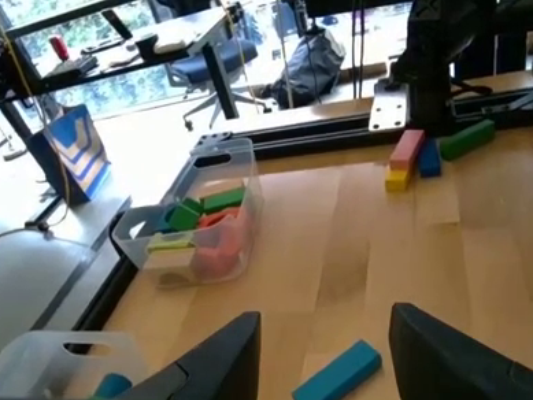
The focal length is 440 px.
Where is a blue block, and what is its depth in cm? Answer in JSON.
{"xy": [336, 378], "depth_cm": 35.2}
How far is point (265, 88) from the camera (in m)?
2.96
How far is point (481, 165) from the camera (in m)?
0.54
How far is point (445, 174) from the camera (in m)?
0.54
